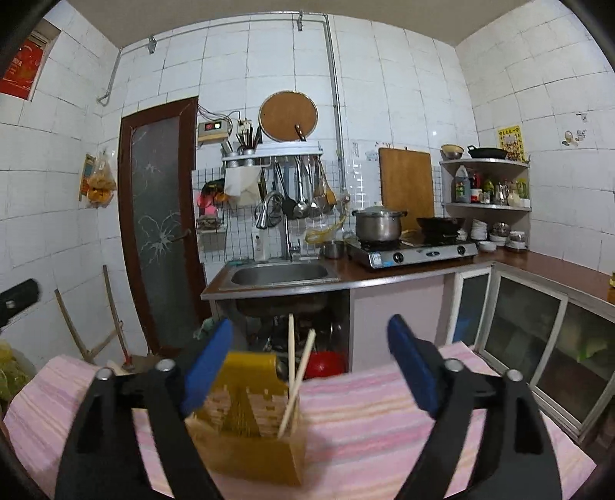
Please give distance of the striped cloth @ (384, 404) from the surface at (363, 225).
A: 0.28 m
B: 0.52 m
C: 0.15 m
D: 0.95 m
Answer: D
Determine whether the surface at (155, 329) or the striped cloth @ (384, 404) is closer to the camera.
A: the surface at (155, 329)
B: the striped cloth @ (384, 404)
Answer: B
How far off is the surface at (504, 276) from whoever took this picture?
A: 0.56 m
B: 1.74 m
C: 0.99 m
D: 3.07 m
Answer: C
